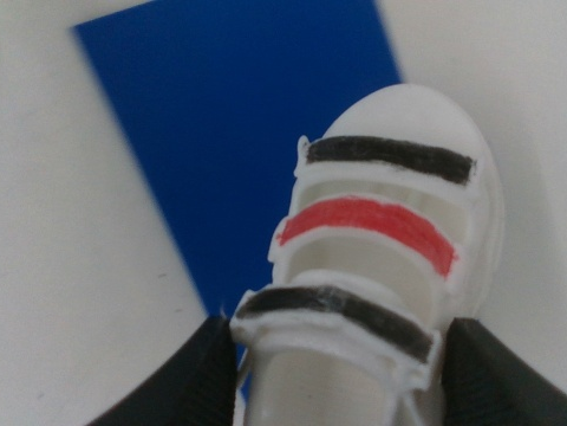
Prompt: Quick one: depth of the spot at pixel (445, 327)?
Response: 11.2cm

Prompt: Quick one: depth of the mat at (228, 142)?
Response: 18.1cm

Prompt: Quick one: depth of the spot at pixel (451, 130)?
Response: 19.7cm

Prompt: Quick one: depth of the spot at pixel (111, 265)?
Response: 17.6cm

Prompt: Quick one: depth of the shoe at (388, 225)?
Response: 11.0cm

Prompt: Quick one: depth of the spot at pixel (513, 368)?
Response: 9.0cm

